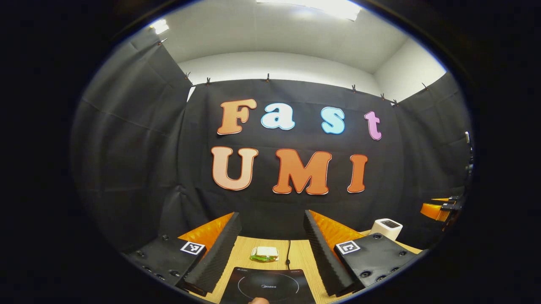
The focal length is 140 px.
* **the surface at (348, 63) observed depth:** 1250 mm
* **the surface at (264, 61) → the surface at (320, 141) length:** 1232 mm
* **the surface at (320, 141) distance to camera:** 826 mm
* **depth to the surface at (214, 62):** 1212 mm
* **viewer distance to the surface at (158, 180):** 615 mm
* **the surface at (268, 218) z-depth:** 795 mm
* **the surface at (264, 61) depth:** 1205 mm
